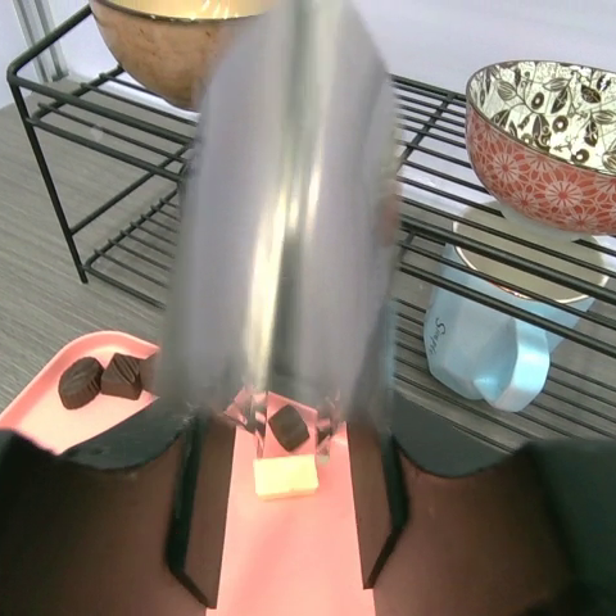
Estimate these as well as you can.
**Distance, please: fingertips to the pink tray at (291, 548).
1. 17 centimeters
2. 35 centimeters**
1

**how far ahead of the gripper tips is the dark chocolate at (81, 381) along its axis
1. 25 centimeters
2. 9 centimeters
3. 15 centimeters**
2

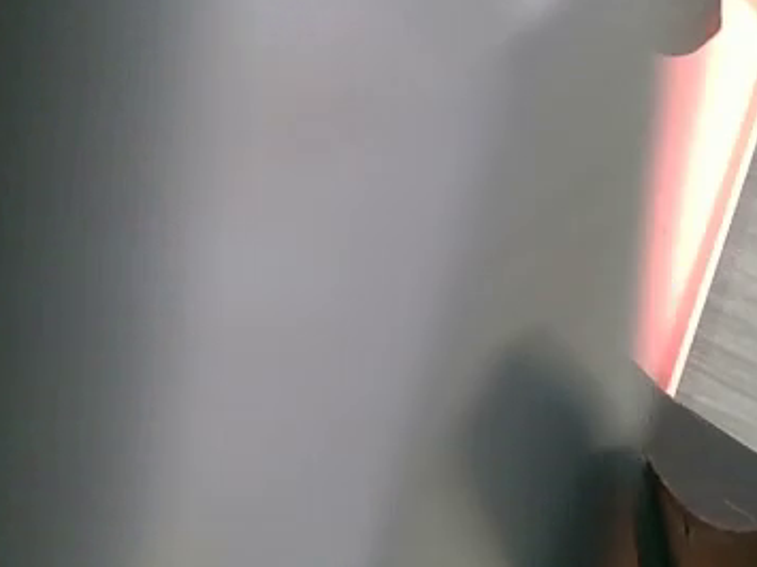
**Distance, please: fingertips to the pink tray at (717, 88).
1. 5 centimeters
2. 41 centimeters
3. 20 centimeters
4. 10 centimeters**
3

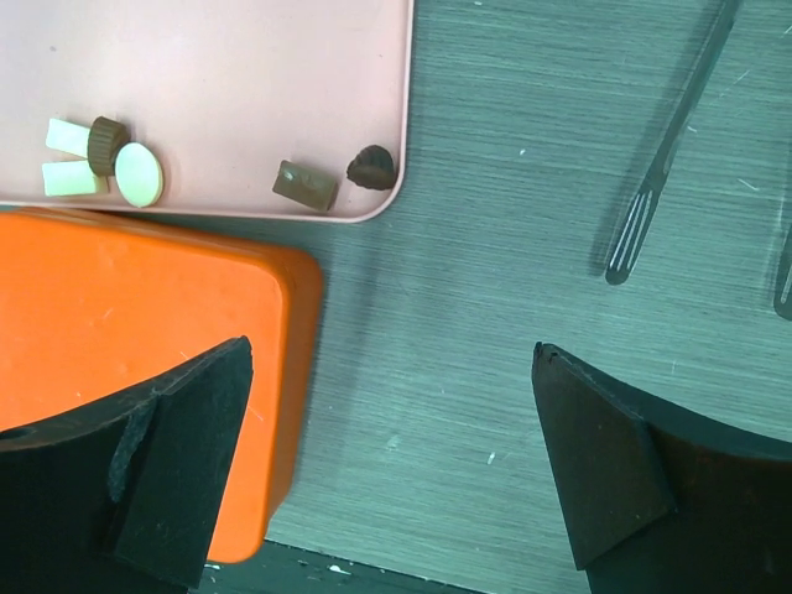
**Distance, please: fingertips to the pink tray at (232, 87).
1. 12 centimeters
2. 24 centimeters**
2

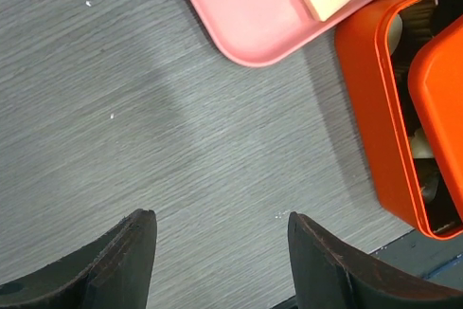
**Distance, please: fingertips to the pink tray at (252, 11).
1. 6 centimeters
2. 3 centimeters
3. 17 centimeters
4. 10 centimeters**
3

